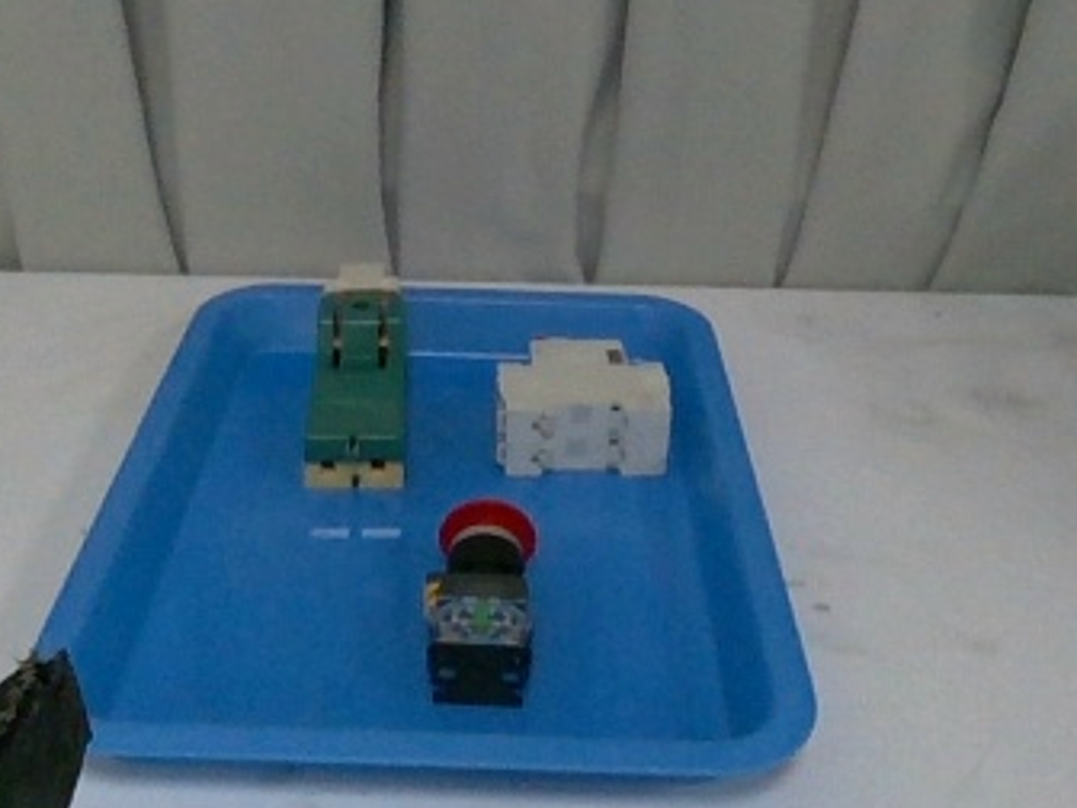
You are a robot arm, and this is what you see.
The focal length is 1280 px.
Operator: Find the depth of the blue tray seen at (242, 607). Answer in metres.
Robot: 0.507 m.
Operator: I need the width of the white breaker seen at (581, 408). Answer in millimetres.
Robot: 78 mm.
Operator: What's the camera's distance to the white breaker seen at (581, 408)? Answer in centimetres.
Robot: 58.8 cm.
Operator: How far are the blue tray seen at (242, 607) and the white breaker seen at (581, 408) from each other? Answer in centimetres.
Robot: 18.1 cm.
